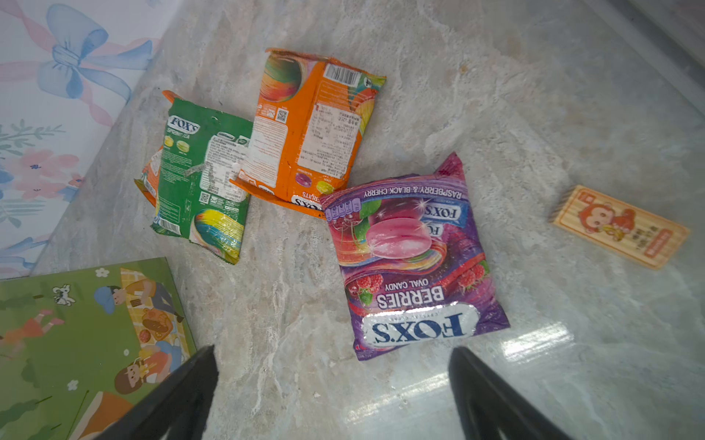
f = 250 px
Which way does the small wooden block located at x=606, y=220 slide in the picture if it's pulled toward the green packet located at x=202, y=205, left or right? left
Compared with the spot now at the image centre, does the green packet located at x=202, y=205 slip out of the picture later or earlier when the camera turns right? earlier
If this picture were rotated 180 degrees, would the purple packet located at x=415, y=269 end up to the left or right of the small wooden block located at x=606, y=220? right
Which direction should the small wooden block located at x=606, y=220 be pushed, away from the camera or toward the camera, so it ends up the same distance from the lens as the green packet located at x=202, y=205? away from the camera
To focus on the small wooden block located at x=606, y=220 instead of the green packet located at x=202, y=205, should a photographer set the lens nearer or farther? nearer
Turned upside down, would this picture show the purple packet located at x=415, y=269 on the gripper's right? no
